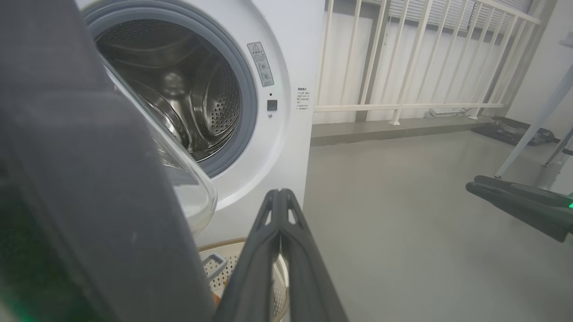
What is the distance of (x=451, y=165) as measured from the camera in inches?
50.92

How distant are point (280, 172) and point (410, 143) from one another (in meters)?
1.39

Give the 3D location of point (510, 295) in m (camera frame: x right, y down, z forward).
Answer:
(0.610, 0.378, 0.565)

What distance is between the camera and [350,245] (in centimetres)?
71.0

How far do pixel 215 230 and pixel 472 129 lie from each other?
2.25 m

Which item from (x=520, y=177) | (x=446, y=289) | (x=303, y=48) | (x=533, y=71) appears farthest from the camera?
(x=533, y=71)

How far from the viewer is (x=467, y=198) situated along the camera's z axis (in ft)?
3.21

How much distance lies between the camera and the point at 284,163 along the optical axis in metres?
0.52

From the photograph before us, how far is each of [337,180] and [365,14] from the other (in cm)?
101.9

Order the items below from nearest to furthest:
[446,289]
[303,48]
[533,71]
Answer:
[303,48]
[446,289]
[533,71]

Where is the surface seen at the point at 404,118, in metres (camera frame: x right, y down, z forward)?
(0.895, -0.280, 1.658)

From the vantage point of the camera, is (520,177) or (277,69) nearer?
(277,69)

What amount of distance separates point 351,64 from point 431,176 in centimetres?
82.3

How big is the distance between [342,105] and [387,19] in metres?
0.55

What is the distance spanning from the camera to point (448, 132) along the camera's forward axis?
1787 millimetres

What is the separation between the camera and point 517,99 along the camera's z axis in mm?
1789

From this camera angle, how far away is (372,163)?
124.9 centimetres

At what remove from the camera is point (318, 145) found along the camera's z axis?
1.46 m

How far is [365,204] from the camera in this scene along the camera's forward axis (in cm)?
91.3

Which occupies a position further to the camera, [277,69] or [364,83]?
[364,83]

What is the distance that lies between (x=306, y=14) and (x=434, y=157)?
1.35 meters

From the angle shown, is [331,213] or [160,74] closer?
[160,74]

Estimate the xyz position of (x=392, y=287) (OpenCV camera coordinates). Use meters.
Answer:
(0.285, 0.350, 0.585)
